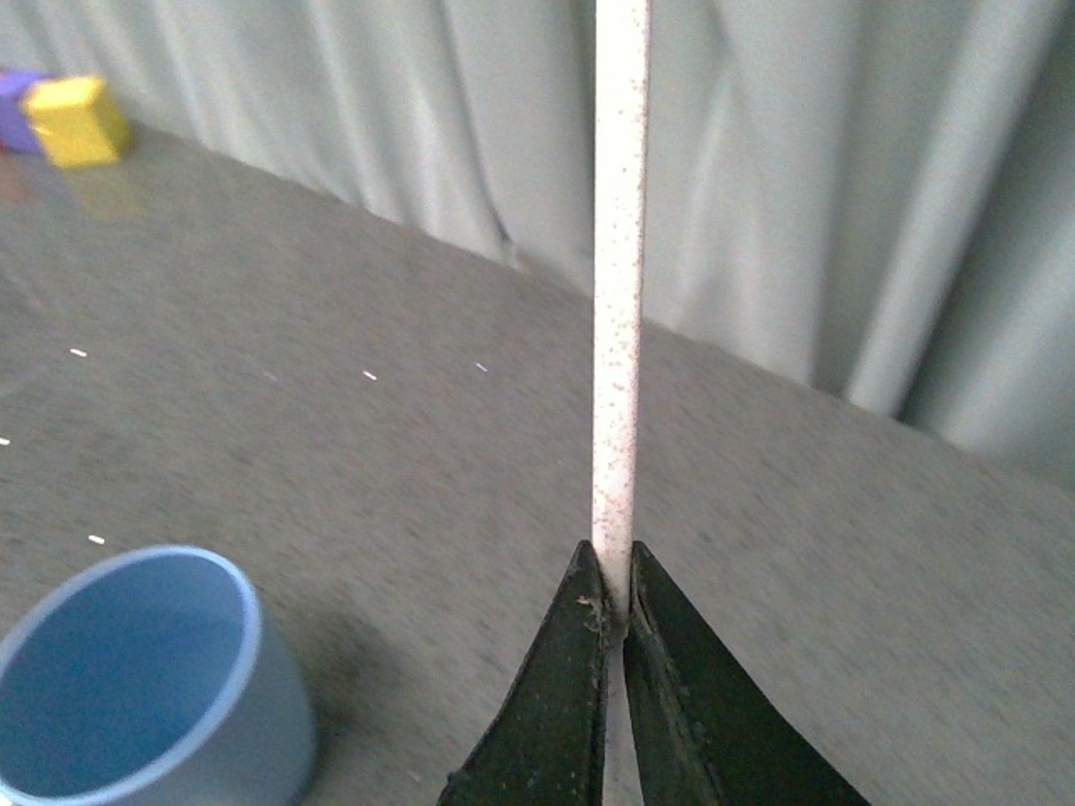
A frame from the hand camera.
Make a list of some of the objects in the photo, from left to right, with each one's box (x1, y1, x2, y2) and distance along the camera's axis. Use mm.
1. gray curtain: [0, 0, 1075, 485], 353 mm
2. yellow block: [20, 76, 131, 168], 666 mm

